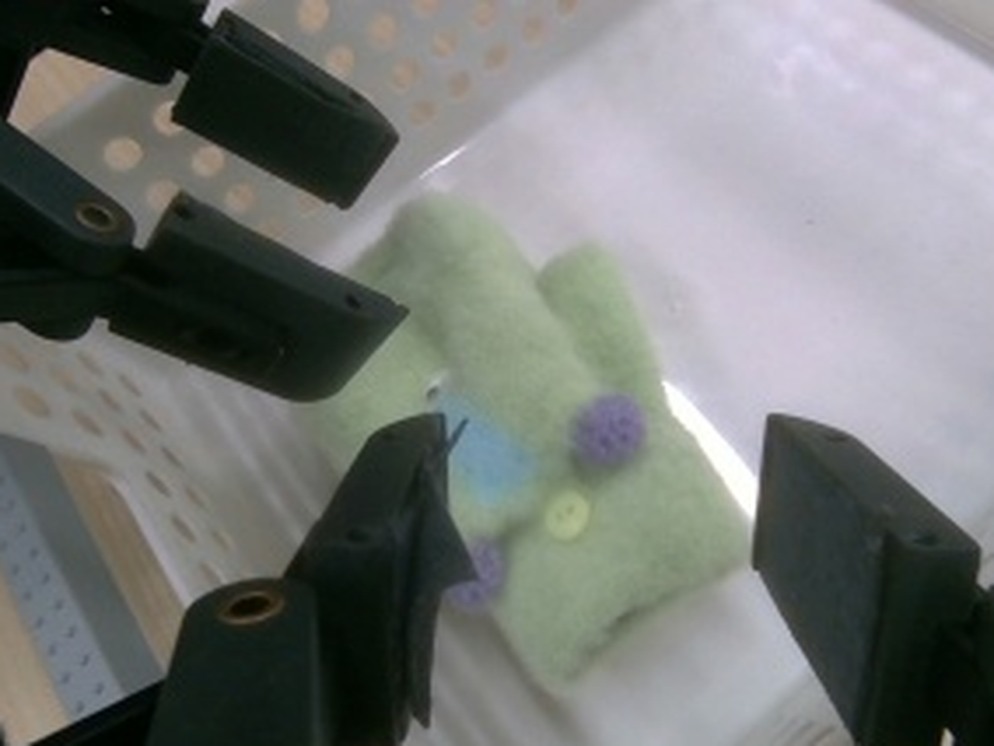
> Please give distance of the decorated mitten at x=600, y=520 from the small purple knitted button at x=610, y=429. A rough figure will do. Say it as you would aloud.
two centimetres
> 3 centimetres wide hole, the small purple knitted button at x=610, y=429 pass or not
yes
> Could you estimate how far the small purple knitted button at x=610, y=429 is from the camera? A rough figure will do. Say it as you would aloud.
sixteen centimetres
